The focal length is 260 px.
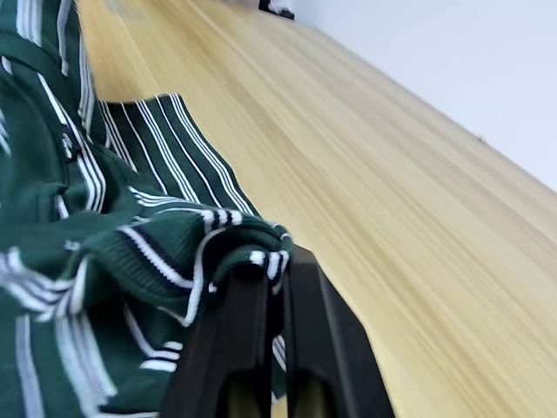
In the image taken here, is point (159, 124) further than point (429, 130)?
No

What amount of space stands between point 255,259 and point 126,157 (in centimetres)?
20.0

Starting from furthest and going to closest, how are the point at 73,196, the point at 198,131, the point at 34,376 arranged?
the point at 198,131
the point at 73,196
the point at 34,376

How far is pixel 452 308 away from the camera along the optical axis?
21.6cm

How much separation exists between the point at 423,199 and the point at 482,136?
1.203 feet

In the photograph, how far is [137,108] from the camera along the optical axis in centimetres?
26.5

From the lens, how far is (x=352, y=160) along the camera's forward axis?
0.339m

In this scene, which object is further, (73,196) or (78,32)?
(78,32)

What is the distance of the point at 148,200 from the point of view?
0.181 meters

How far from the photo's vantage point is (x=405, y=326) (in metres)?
0.189

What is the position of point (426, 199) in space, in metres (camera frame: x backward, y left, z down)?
(-0.329, -0.185, -0.030)

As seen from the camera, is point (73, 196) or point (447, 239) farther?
point (447, 239)

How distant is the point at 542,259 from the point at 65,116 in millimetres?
499

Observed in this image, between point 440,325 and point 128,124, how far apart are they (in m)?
0.315

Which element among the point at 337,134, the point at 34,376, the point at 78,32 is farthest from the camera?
the point at 337,134

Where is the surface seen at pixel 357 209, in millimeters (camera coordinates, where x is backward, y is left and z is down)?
(-271, -81, -15)

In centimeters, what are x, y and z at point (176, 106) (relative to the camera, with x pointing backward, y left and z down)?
(-29.1, 11.2, -12.9)

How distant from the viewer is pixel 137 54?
0.353 metres

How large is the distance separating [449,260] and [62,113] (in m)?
0.336

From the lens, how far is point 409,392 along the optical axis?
15.6 cm

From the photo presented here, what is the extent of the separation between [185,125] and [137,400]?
242 mm

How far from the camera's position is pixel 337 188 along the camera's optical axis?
0.939ft

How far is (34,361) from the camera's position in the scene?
0.352ft
